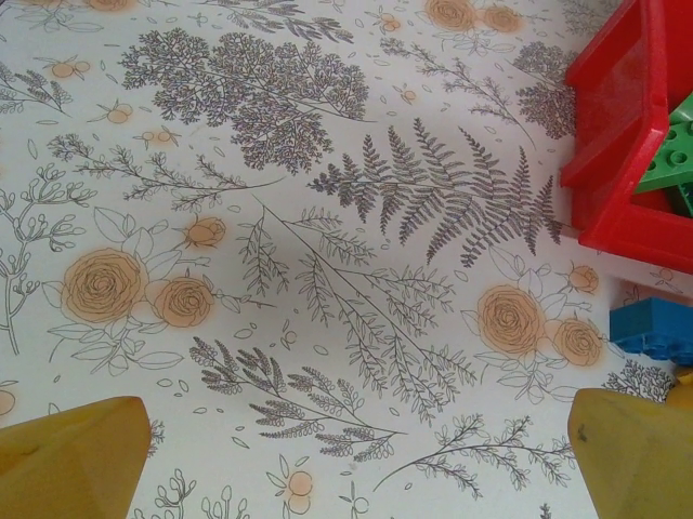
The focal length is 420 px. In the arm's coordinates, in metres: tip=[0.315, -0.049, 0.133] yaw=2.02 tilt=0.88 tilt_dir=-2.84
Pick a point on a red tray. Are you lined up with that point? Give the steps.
Red tray: pixel (631, 76)
Spot straight below the gripper: (314, 430)
Offset right in the image ≈ 0.168 m
Offset up in the image ≈ 0.183 m
Image right, in the arm's axes = (cos(yaw), sin(yaw)) = (cos(2.02), sin(2.02)) = (-0.434, 0.901)
Image up, in the arm's axes = (-sin(yaw), cos(yaw)) = (-0.901, -0.434)
Move = offset right × image right + offset up × image up = 0.168 × (-0.434, 0.901) + 0.183 × (-0.901, -0.434) = (-0.238, 0.072) m
Goal = tip + move = (0.315, -0.049) + (-0.238, 0.072) = (0.077, 0.023) m
Distance to move = √((-0.238)² + 0.072²) = 0.249 m
Lined up (within 0.02 m)? 0.249 ≥ 0.02, so no
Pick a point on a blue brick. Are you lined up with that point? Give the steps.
Blue brick: pixel (653, 327)
Spot straight below the gripper: (314, 430)
Offset right in the image ≈ 0.168 m
Offset up in the image ≈ 0.046 m
Image right, in the arm's axes = (cos(yaw), sin(yaw)) = (cos(2.02), sin(2.02)) = (-0.434, 0.901)
Image up, in the arm's axes = (-sin(yaw), cos(yaw)) = (-0.901, -0.434)
Move = offset right × image right + offset up × image up = 0.168 × (-0.434, 0.901) + 0.046 × (-0.901, -0.434) = (-0.114, 0.131) m
Goal = tip + move = (0.315, -0.049) + (-0.114, 0.131) = (0.201, 0.082) m
Distance to move = √((-0.114)² + 0.131²) = 0.174 m
Lined up (within 0.02 m)? 0.174 ≥ 0.02, so no
